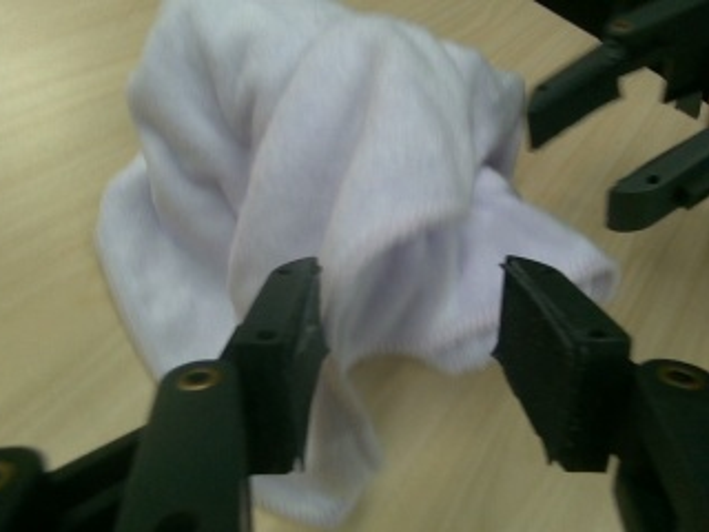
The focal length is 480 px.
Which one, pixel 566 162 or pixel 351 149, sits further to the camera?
pixel 566 162

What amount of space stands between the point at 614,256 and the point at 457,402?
0.475ft

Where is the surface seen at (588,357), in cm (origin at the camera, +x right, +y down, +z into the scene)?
(3.4, 1.3, 6.9)

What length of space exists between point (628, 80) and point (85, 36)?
40.8cm

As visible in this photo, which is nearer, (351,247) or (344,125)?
(351,247)

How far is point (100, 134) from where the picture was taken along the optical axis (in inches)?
9.85

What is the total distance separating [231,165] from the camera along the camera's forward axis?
7.32 inches

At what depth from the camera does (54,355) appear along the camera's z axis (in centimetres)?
18.5

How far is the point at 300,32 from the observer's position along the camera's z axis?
0.585ft

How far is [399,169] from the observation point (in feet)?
0.454

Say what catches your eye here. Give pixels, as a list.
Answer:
- fabric (362, 209)

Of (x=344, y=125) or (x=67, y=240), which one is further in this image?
(x=67, y=240)

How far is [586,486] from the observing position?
7.81 inches

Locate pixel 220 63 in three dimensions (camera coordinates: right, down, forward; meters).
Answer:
(-0.049, -0.075, 0.177)

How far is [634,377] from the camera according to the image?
0.067 meters

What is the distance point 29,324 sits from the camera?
0.623ft

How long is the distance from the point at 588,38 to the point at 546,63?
8.0 centimetres

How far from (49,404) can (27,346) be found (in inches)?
1.01
